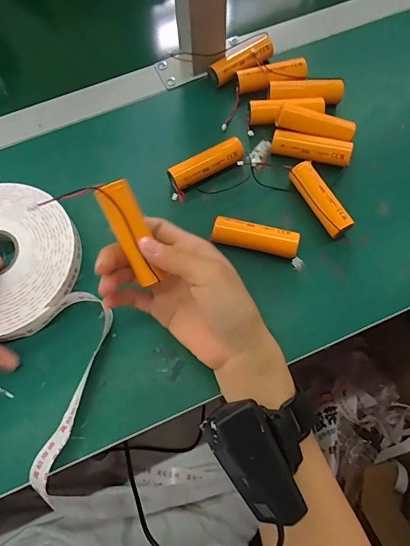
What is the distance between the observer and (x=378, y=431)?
725 mm

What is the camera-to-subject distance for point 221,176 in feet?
1.188

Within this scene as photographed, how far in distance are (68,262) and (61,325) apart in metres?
0.053

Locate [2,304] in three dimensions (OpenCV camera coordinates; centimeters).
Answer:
(-16.0, 2.5, 30.5)

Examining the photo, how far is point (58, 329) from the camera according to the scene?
1.037 feet

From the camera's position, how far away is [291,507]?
0.713ft

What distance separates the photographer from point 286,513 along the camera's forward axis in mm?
217

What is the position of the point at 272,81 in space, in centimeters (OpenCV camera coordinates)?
(6.7, -18.8, 37.9)

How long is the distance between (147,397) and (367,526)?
575mm

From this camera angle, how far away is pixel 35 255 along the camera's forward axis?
12.56 inches

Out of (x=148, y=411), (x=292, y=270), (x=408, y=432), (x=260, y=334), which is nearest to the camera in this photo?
(x=260, y=334)

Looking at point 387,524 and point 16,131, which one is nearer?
point 16,131

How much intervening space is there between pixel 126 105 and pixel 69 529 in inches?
15.99

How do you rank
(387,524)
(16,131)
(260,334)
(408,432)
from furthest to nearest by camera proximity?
(408,432) → (387,524) → (16,131) → (260,334)

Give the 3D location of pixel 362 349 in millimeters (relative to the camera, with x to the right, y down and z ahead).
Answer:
(345, 168, 841)

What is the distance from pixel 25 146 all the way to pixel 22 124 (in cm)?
2.6

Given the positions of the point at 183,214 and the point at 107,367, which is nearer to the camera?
the point at 107,367

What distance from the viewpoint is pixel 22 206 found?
0.334 meters

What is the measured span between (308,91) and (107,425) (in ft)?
1.156

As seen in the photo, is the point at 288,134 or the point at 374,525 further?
the point at 374,525

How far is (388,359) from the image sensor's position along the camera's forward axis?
0.727 metres

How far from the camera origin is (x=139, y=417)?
0.959ft
